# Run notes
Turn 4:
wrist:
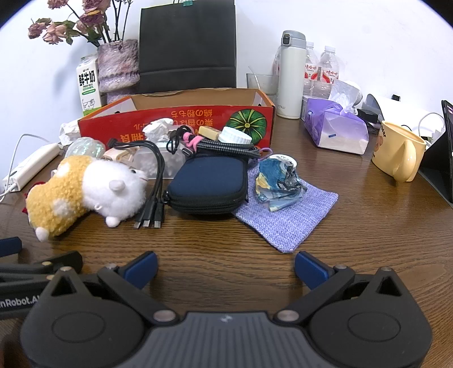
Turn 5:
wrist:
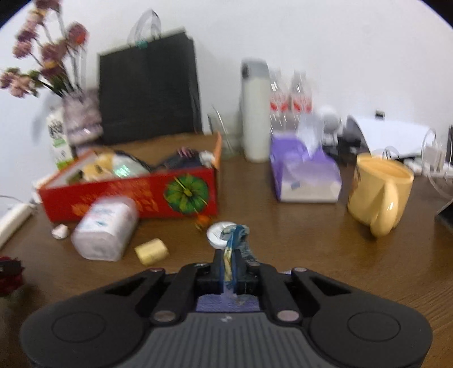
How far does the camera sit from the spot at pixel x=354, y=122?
47.9cm
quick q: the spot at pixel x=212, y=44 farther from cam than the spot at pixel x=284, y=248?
yes
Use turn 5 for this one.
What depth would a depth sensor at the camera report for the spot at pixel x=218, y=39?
42.6cm
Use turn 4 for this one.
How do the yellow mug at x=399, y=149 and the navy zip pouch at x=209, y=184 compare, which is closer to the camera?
the navy zip pouch
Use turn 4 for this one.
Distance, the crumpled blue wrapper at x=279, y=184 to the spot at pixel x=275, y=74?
44.9cm
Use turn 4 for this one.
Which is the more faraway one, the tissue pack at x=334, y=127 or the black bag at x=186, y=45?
the black bag
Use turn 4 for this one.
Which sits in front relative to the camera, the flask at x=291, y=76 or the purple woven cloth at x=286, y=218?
the purple woven cloth
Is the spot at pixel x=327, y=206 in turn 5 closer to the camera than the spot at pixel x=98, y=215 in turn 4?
no
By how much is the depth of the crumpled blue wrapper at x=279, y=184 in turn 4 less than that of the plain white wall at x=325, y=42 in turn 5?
20.3cm
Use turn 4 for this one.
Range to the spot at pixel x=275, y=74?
49.3cm
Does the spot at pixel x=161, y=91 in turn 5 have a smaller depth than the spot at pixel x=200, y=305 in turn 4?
no
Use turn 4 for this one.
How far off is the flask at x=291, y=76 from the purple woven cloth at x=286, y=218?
39.8cm
